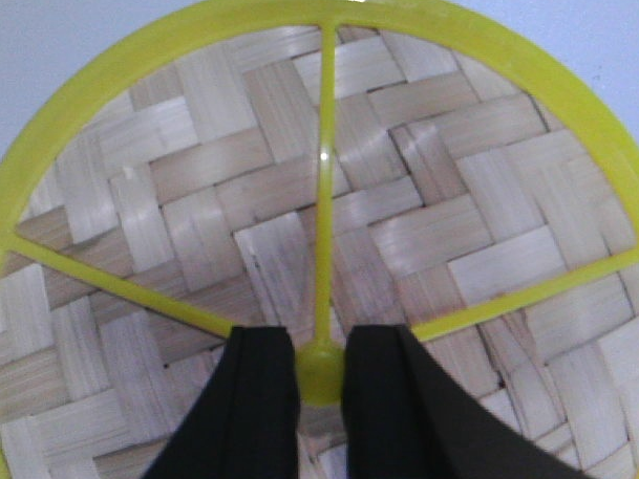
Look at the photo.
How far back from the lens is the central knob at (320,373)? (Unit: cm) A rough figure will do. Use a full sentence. The central knob at (320,373) lies at roughly 12 cm from the camera.
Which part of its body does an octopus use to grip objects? An octopus grips objects with the suckers on its arms.
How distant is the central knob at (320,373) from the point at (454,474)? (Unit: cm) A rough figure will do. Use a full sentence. A straight line from the point at (454,474) to the central knob at (320,373) would be 6 cm long.
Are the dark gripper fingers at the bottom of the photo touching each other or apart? The dark gripper fingers are apart, with a gap between them.
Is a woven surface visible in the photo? Yes, it is.
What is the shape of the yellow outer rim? The yellow outer rim is curved, like part of a circle.
